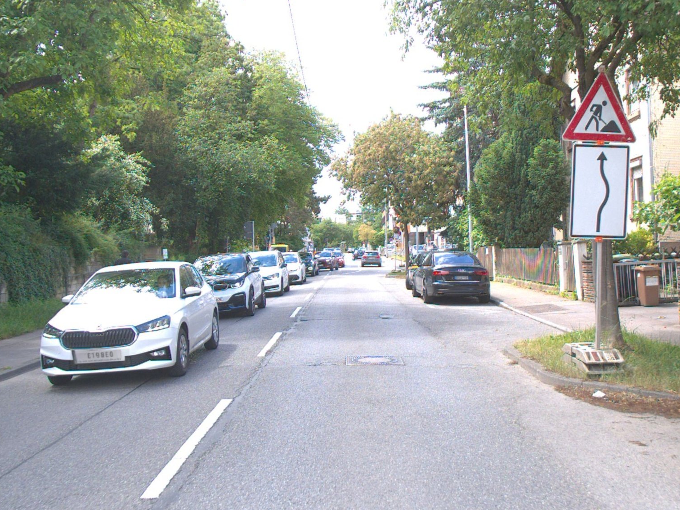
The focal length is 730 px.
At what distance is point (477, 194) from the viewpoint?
98.6 ft

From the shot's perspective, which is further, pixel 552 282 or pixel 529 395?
pixel 552 282

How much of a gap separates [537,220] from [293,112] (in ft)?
90.1

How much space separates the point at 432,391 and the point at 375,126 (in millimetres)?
32604

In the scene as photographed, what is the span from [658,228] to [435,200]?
17.9 metres

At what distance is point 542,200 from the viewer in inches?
1103

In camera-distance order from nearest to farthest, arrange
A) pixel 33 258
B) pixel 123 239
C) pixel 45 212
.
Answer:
pixel 33 258 → pixel 45 212 → pixel 123 239

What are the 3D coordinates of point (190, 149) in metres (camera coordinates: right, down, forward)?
(-8.56, -5.73, 41.69)

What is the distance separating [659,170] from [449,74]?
39.7ft

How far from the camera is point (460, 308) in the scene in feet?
62.4

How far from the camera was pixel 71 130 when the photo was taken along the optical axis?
74.0 ft

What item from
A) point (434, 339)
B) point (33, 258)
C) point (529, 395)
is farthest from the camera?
point (33, 258)

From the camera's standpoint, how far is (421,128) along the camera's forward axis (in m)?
41.6

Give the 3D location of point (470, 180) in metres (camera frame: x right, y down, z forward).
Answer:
(6.26, -3.42, 34.71)

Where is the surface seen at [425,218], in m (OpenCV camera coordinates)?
(5.13, -2.09, 43.65)

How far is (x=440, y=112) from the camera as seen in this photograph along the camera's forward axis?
1637 inches

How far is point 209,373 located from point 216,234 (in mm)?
39499

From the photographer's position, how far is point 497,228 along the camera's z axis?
29.5 m

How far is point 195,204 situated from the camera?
4066cm

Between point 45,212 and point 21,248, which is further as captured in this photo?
point 45,212

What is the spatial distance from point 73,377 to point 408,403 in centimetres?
470

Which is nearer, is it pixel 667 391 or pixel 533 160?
pixel 667 391

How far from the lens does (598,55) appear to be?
8.66 m
